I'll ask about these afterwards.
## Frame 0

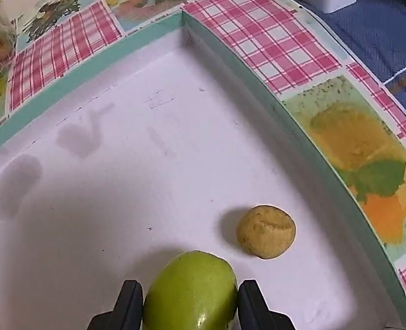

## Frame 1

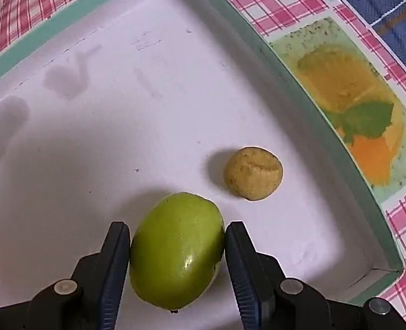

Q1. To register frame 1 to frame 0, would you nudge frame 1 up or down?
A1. down

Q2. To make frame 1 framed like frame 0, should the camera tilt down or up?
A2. up

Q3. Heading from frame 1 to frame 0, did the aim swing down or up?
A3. up

